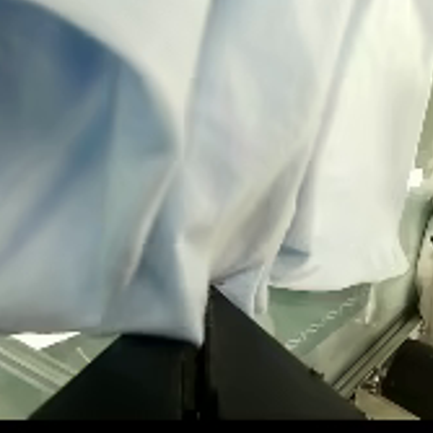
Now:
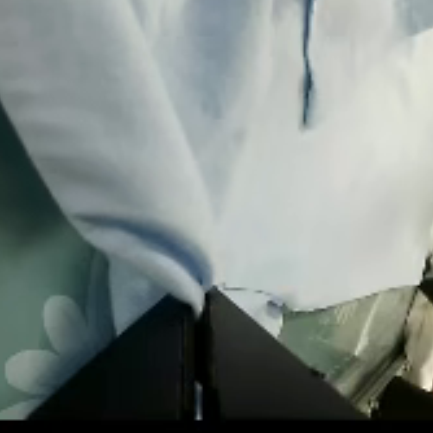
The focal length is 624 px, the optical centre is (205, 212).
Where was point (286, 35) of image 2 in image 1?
out of view
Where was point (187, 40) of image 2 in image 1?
out of view
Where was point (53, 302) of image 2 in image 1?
out of view
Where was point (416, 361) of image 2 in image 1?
out of view
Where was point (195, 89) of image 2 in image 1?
out of view
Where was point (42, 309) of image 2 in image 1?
out of view
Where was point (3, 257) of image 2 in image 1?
out of view
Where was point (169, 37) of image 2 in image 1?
out of view
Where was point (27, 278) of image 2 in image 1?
out of view
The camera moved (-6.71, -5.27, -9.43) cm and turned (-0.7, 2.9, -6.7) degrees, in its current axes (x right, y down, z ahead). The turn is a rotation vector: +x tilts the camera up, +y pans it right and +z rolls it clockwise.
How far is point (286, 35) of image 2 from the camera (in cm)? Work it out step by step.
Same point in image 1: out of view, so can't triangulate
Estimated depth ≈ 23.5 cm
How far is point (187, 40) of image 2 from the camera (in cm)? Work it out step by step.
Same point in image 1: out of view, so can't triangulate
Estimated depth ≈ 18.6 cm
